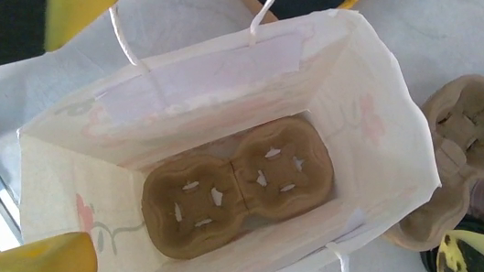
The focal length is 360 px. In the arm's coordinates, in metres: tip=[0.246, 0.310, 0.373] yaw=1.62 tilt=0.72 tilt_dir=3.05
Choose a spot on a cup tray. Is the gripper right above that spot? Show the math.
Cup tray: pixel (238, 188)
Spot straight below the gripper: (230, 219)
Gap right in the image ≈ 0.009 m
Gap up in the image ≈ 0.035 m
Image right, in the arm's axes = (cos(yaw), sin(yaw)) = (cos(1.62), sin(1.62)) = (-0.049, 0.999)
Image up, in the arm's axes = (-sin(yaw), cos(yaw)) = (-0.999, -0.049)
Move = gap right × image right + gap up × image up = 0.009 × (-0.049, 0.999) + 0.035 × (-0.999, -0.049) = (-0.035, 0.007) m
Goal = tip + move = (0.246, 0.310) + (-0.035, 0.007) = (0.211, 0.317) m
Distance to move = √((-0.035)² + 0.007²) = 0.036 m
Lined up (within 0.02 m)? 0.036 ≥ 0.02, so no
